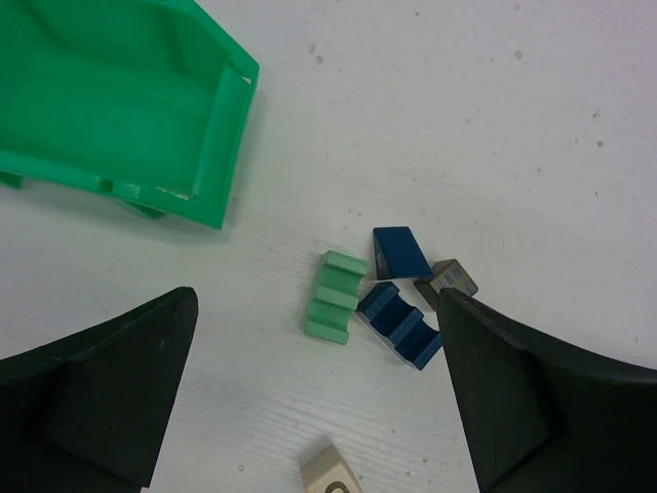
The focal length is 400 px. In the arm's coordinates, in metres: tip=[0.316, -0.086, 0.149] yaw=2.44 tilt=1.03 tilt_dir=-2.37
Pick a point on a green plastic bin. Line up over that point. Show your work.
Green plastic bin: pixel (126, 95)
Going straight down, the gripper lands at: (288, 320)
Gap right in the picture ~ -0.123 m
Gap up in the picture ~ 0.162 m
Picture right, in the arm's axes = (cos(yaw), sin(yaw)) = (cos(2.44), sin(2.44)) = (-0.764, 0.645)
Picture up, in the arm's axes = (-sin(yaw), cos(yaw)) = (-0.645, -0.764)
Move = gap right * picture right + gap up * picture up = -0.123 * (-0.764, 0.645) + 0.162 * (-0.645, -0.764) = (-0.011, -0.203) m
Target = tip + move = (0.316, -0.086) + (-0.011, -0.203) = (0.305, -0.289) m
Distance to move = sqrt((-0.011)**2 + (-0.203)**2) = 0.203 m
Lined up to begin with (within 0.02 m)? 0.203 >= 0.02, so no
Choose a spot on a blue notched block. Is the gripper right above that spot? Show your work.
Blue notched block: pixel (397, 320)
Going straight down, the gripper lands at: (288, 320)
Gap right in the picture ~ 0.075 m
Gap up in the picture ~ -0.001 m
Picture right, in the arm's axes = (cos(yaw), sin(yaw)) = (cos(2.44), sin(2.44)) = (-0.764, 0.645)
Picture up, in the arm's axes = (-sin(yaw), cos(yaw)) = (-0.645, -0.764)
Move = gap right * picture right + gap up * picture up = 0.075 * (-0.764, 0.645) + (-0.001) * (-0.645, -0.764) = (-0.057, 0.049) m
Target = tip + move = (0.316, -0.086) + (-0.057, 0.049) = (0.259, -0.037) m
Distance to move = sqrt((-0.057)**2 + 0.049**2) = 0.075 m
Lined up (within 0.02 m)? 0.075 >= 0.02, so no
